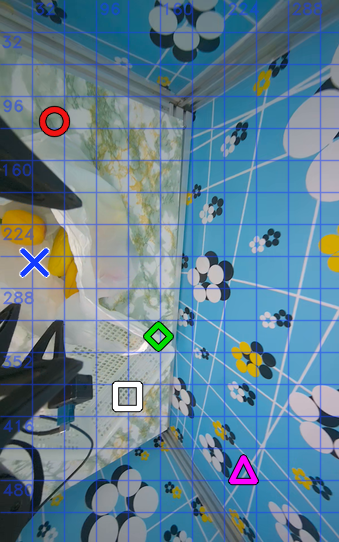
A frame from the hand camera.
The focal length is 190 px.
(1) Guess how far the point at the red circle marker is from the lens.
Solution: approximately 36.4 centimeters
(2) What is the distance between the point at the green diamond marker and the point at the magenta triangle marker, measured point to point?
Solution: approximately 44.4 centimeters
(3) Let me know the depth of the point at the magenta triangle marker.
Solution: approximately 53.7 centimeters
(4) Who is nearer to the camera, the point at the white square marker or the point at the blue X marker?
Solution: the point at the blue X marker
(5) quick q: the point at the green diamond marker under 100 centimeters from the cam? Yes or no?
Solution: yes
